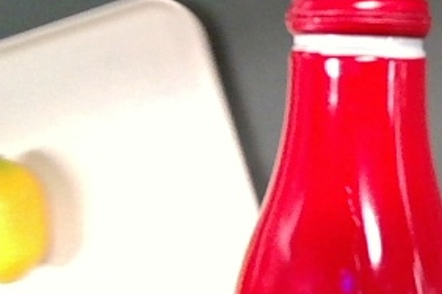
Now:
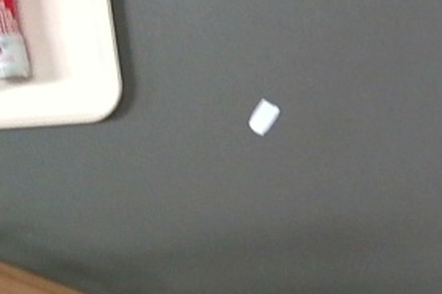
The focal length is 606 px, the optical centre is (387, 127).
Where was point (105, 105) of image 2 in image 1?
out of view
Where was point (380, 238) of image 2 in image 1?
out of view
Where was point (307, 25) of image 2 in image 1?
out of view
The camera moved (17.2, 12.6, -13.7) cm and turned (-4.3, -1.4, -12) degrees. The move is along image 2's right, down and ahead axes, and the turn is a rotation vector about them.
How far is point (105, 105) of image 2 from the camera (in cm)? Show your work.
Same point in image 1: out of view, so can't triangulate
Depth ≈ 56.0 cm
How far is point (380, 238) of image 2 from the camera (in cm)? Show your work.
Same point in image 1: out of view, so can't triangulate
Depth ≈ 55.5 cm
